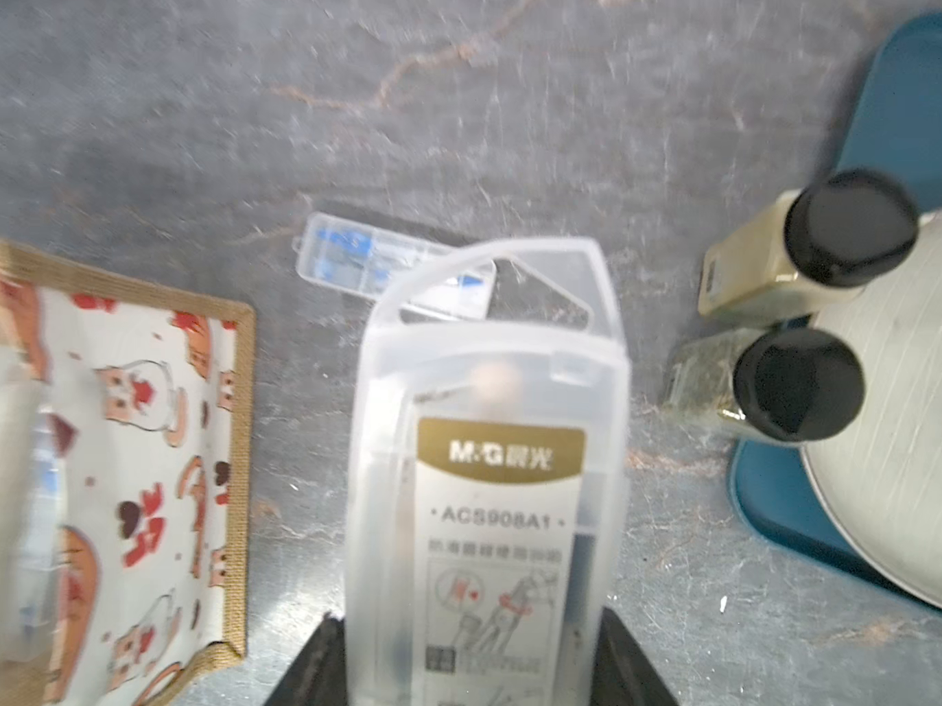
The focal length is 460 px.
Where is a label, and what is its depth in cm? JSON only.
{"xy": [495, 473], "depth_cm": 6.6}
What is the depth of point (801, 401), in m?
0.18
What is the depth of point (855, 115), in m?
0.27
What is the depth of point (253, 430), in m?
0.31
